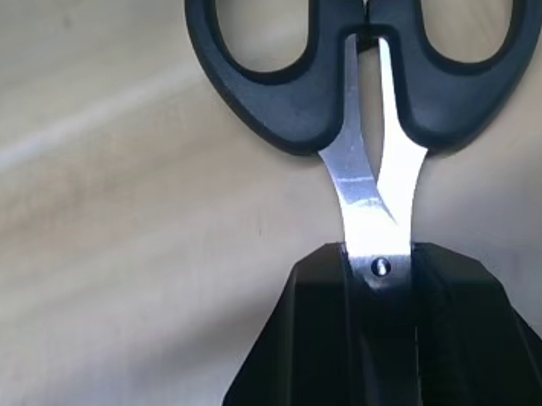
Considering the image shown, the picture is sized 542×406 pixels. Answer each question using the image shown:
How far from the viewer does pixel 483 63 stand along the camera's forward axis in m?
0.102

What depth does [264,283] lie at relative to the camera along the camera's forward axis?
109 millimetres

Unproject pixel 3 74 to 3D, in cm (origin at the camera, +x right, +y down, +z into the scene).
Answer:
(-5.5, -2.7, 13.0)

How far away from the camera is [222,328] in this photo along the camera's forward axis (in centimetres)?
10.8

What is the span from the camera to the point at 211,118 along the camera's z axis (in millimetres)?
119

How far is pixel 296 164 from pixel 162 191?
0.026m

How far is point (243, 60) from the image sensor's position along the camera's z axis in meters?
0.120

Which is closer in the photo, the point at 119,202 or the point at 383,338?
the point at 383,338

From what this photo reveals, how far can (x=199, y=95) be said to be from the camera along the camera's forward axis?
0.394 ft

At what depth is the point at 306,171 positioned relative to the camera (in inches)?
4.46

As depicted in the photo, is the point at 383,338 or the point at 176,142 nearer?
the point at 383,338

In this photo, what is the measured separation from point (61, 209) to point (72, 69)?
2.9 centimetres

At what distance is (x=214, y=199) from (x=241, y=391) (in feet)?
0.169

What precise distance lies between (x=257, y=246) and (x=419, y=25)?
0.049 m

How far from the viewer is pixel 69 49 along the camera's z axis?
0.419 feet

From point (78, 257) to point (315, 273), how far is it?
0.172 ft

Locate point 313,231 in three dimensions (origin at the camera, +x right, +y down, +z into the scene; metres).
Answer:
(0.008, 0.005, 0.110)

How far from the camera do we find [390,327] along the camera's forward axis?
0.096m

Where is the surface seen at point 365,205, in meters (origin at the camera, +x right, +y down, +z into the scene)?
(0.016, 0.000, 0.100)
